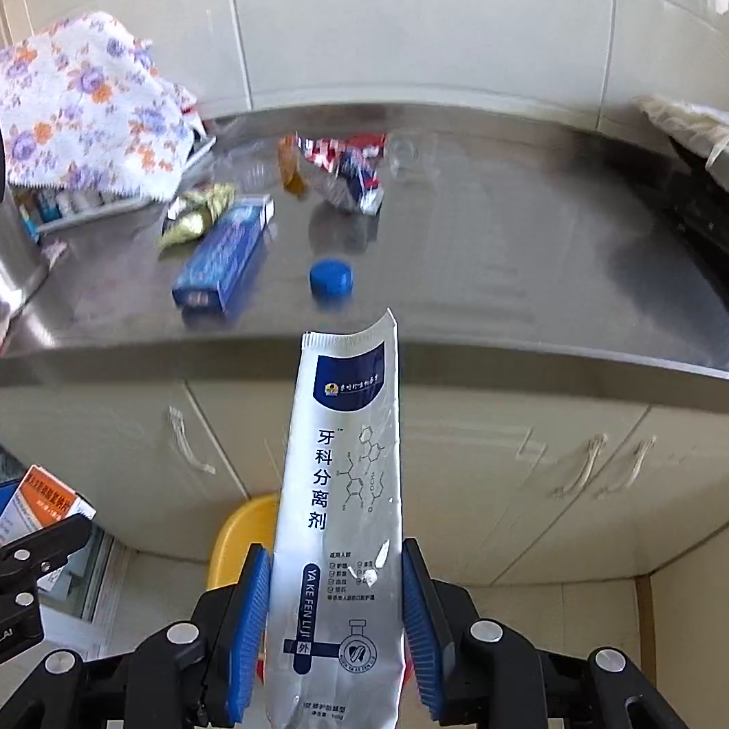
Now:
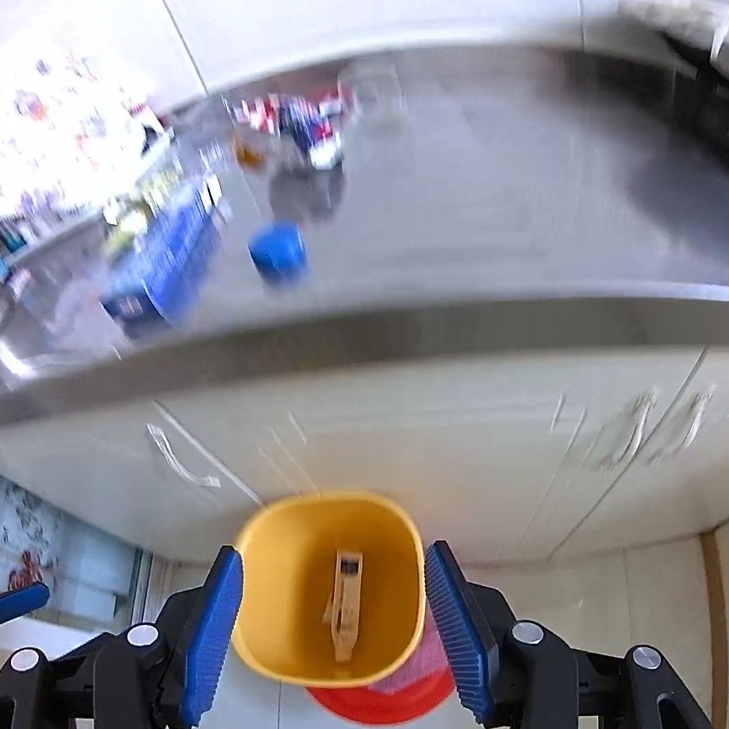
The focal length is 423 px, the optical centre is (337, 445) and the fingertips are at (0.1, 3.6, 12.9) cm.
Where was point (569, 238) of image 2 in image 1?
[557, 303]
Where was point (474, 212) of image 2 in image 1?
[483, 270]
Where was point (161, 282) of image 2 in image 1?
[227, 284]
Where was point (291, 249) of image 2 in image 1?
[343, 281]
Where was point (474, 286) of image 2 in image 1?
[476, 333]
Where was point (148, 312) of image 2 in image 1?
[213, 307]
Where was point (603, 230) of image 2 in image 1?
[585, 299]
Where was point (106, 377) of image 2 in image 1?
[149, 356]
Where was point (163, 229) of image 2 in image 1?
[230, 237]
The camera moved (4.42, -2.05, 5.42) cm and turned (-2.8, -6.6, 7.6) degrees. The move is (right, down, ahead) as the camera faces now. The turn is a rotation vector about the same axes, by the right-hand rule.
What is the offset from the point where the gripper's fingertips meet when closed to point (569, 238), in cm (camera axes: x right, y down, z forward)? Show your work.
In image 1: (557, 303)
Lens distortion: too large to triangulate
Depth by eye ≈ 19.3 cm
Right of the camera ≈ 13.2 cm
Down from the camera ≈ -11.7 cm
From the fingertips = (right, down, depth) - fingertips = (13.2, -11.7, 19.3) - (0.1, 3.6, 12.9) = (13.1, -15.3, 6.4) cm
Between the fingers? no
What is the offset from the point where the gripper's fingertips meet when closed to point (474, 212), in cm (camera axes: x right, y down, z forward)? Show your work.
In image 1: (483, 270)
Lens distortion: too large to triangulate
Depth by eye ≈ 22.0 cm
Right of the camera ≈ 8.4 cm
Down from the camera ≈ -14.2 cm
From the fingertips = (right, down, depth) - fingertips = (8.4, -14.2, 22.0) - (0.1, 3.6, 12.9) = (8.3, -17.8, 9.1) cm
Between the fingers? no
